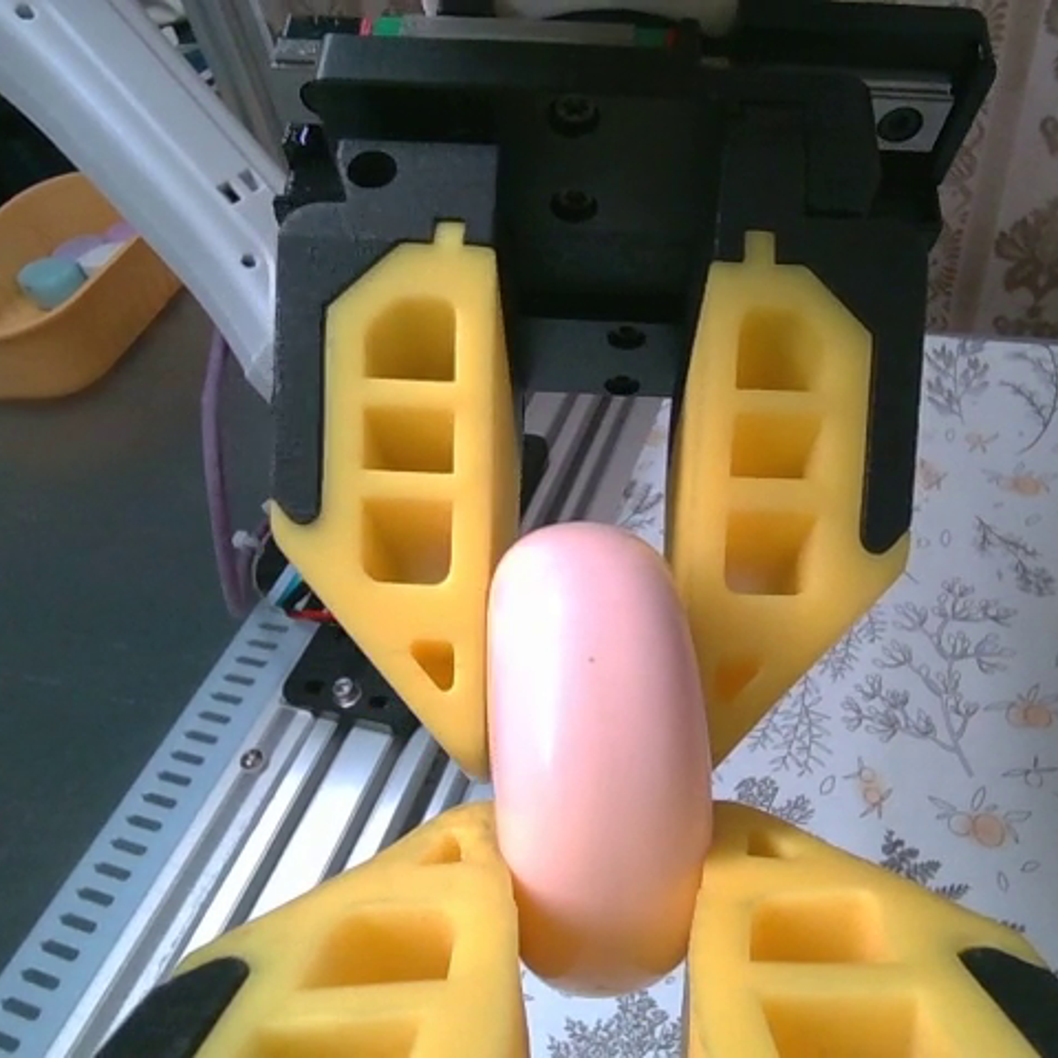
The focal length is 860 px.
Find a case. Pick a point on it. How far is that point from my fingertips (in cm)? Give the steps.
Where the fingertips would meet: at (601, 856), depth ≈ 9.3 cm
Case: at (596, 706), depth ≈ 7.8 cm
Forward = object depth − fingertip depth = 7.8 − 9.3 = -1.5 cm
Right of the fingertips ≈ -0.1 cm
Down from the fingertips ≈ -2.0 cm
Straight-line distance = √(forward² + right² + down²) = √((-1.5)² + (-0.1)² + (-2.0)²) = 2.5 cm
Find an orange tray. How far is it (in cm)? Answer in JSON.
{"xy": [12, 298], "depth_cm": 70.8}
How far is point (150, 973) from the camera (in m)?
0.333
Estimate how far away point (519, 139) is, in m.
0.110
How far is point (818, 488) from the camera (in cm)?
10.0
